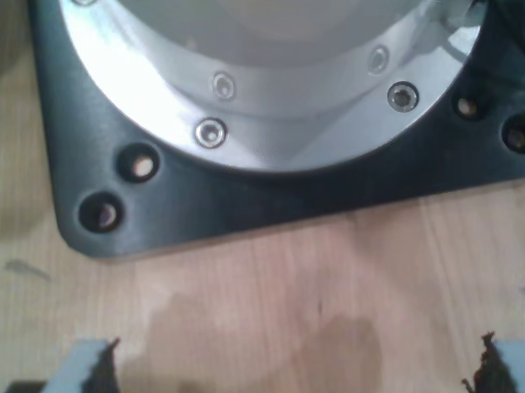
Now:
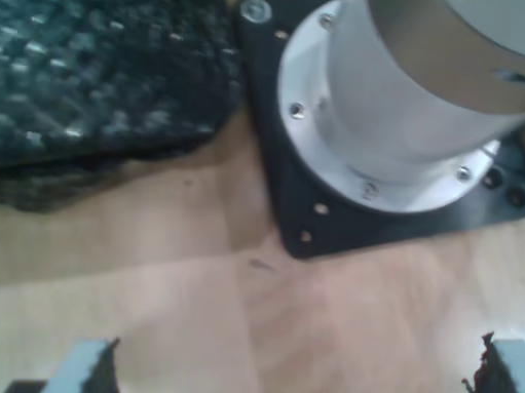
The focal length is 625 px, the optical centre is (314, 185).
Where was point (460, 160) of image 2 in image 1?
[399, 69]
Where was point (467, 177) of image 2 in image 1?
[412, 99]
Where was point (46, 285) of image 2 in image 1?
out of view
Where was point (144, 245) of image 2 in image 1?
out of view
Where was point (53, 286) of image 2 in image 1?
out of view
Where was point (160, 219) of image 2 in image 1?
out of view
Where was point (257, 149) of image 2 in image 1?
[35, 64]
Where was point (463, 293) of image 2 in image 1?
[408, 316]
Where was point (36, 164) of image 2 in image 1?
out of view
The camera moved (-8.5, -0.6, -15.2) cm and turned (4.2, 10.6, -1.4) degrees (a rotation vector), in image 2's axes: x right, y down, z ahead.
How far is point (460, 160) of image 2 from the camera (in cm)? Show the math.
In image 1: (399, 69)
Lens distortion: small
Corrected for the turn = (399, 69) rotated by (-4.2, -10.6, 1.4) degrees = (285, 117)
Shift in x = 285 − 460 = -175 px
Pixels from centre = 285 − 314 = -29 px
Depth = (focal length × move right − pixels from centre × move ahead) / shift = (625 × (-8.5) − (-29) × (-15.2)) / (-175) = (-5312.5 − 440.8) / (-175) = -5753.3 / (-175) = 32.9 cm
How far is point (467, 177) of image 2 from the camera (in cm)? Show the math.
In image 1: (412, 99)
Lens distortion: small
Corrected for the turn = (412, 99) rotated by (-4.2, -10.6, 1.4) degrees = (297, 147)
Shift in x = 297 − 467 = -170 px
Pixels from centre = 297 − 314 = -17 px
Depth = (focal length × move right − pixels from centre × move ahead) / shift = (625 × (-8.5) − (-17) × (-15.2)) / (-170) = (-5312.5 − 258.4) / (-170) = -5570.9 / (-170) = 32.8 cm
